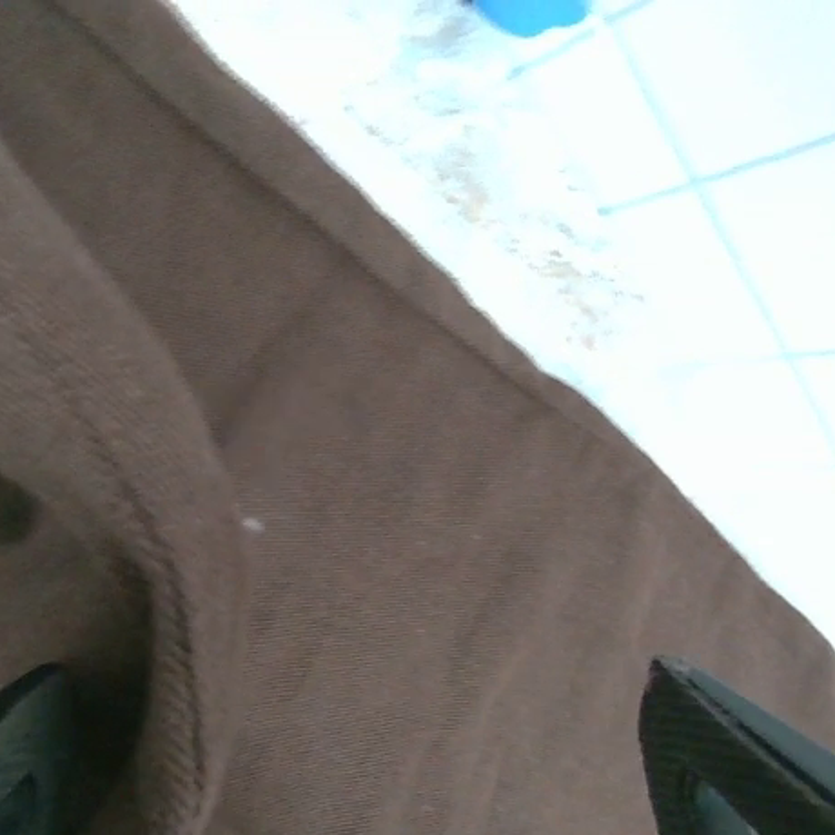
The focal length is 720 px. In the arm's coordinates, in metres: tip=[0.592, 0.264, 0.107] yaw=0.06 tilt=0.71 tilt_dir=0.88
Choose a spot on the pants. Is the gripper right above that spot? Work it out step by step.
Pants: pixel (358, 509)
Spot straight below the gripper: (159, 595)
Offset right in the image ≈ 0.058 m
Offset up in the image ≈ 0.020 m
Image right, in the arm's axes = (cos(yaw), sin(yaw)) = (cos(0.06), sin(0.06)) = (0.998, 0.060)
Image up, in the arm's axes = (-sin(yaw), cos(yaw)) = (-0.060, 0.998)
Move = offset right × image right + offset up × image up = 0.058 × (0.998, 0.060) + 0.020 × (-0.060, 0.998) = (0.057, 0.023) m
New position = tip + move = (0.592, 0.264) + (0.057, 0.023) = (0.649, 0.287) m
Distance to move = √(0.057² + 0.023²) = 0.061 m
Lined up (within 0.02 m)? 0.061 ≥ 0.02, so no
